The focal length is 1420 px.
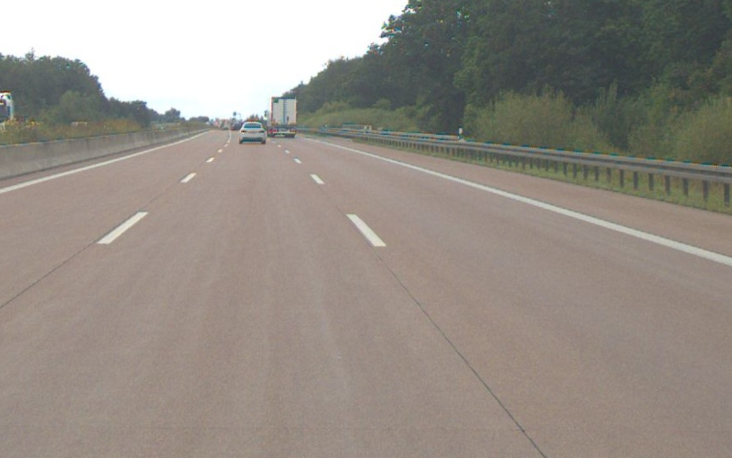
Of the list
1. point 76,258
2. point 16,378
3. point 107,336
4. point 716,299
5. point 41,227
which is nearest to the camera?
point 16,378

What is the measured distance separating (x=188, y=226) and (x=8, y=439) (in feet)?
44.8

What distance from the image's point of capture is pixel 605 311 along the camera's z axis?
39.2 ft

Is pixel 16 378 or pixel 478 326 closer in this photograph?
pixel 16 378

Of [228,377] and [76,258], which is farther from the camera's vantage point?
[76,258]

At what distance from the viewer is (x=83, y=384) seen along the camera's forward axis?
8292 mm

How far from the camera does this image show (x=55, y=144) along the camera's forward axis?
46.0 m

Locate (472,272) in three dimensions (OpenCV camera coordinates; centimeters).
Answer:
(109, 42, 1478)

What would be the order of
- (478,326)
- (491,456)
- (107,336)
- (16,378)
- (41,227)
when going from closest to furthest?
(491,456) → (16,378) → (107,336) → (478,326) → (41,227)

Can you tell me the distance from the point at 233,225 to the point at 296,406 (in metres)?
13.1

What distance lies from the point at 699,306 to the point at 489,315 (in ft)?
6.62

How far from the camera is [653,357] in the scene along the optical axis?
9.74m

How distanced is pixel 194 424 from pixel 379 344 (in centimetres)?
281

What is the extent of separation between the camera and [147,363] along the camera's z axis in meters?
8.99

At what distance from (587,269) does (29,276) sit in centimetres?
578

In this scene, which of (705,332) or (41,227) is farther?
(41,227)

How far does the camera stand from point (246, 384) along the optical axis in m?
8.42

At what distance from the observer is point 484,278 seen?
14.2 metres

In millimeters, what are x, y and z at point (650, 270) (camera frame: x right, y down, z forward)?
(3020, 415, 15387)

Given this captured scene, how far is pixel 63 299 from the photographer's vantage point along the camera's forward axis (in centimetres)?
1207

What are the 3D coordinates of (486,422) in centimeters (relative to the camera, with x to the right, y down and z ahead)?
(62, 95, 752)

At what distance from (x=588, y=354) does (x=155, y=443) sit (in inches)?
149

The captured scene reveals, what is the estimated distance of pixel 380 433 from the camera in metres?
7.21
